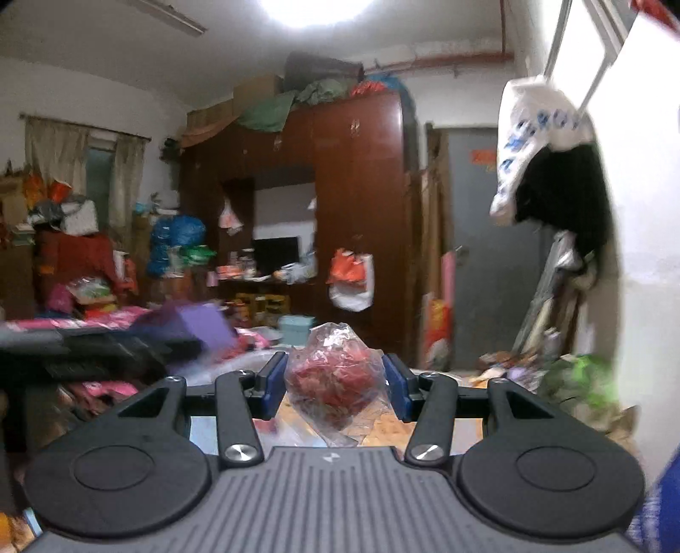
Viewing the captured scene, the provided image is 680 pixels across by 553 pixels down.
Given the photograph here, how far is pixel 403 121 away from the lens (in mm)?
2268

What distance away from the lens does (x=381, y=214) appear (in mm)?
2339

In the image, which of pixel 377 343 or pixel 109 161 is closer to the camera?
pixel 377 343

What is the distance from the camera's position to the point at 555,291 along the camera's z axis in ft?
4.459

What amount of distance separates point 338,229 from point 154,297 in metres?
2.117

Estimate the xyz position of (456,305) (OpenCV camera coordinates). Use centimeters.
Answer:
(96.6, 15.9, 244.3)

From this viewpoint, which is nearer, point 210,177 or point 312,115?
point 312,115

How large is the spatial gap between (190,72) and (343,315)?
3.278 metres

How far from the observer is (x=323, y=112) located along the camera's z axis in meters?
2.451

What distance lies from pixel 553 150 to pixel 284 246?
2.516 m

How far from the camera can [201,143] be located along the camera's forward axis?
122.61 inches

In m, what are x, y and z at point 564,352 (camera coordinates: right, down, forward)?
(1.025, 0.303, 1.139)

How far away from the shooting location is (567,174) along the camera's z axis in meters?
0.865

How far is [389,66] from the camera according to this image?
2.542m

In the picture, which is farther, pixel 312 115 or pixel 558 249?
pixel 312 115

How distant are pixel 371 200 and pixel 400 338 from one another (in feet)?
3.501

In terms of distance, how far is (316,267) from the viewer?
2.620 m
